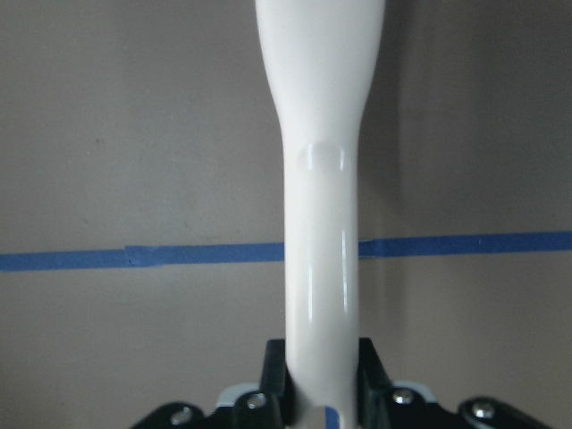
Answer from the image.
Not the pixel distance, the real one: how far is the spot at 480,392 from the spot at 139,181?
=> approximately 206 millimeters
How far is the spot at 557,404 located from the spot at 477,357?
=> approximately 54 millimeters
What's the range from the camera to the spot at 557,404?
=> approximately 219 millimeters
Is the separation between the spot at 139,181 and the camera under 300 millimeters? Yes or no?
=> yes
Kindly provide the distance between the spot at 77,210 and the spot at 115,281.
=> approximately 40 millimeters
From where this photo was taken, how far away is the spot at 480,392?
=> approximately 219 millimeters
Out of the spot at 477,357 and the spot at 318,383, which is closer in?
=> the spot at 318,383
